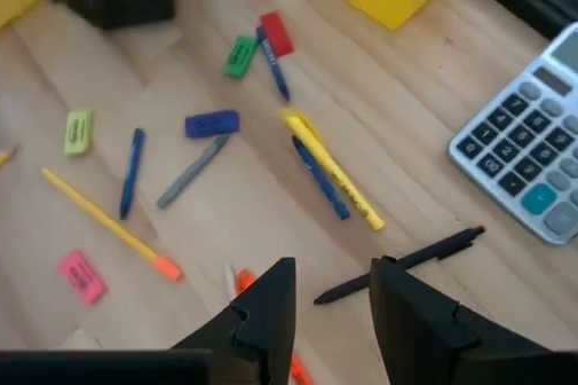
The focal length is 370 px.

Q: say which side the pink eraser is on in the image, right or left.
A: left
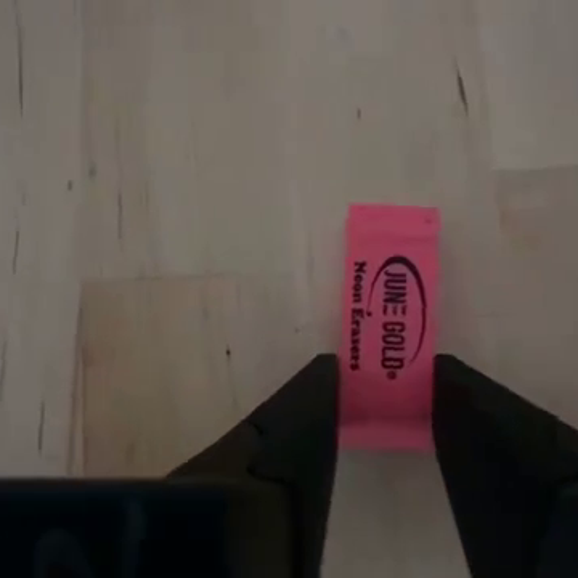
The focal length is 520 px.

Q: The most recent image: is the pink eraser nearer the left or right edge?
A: right
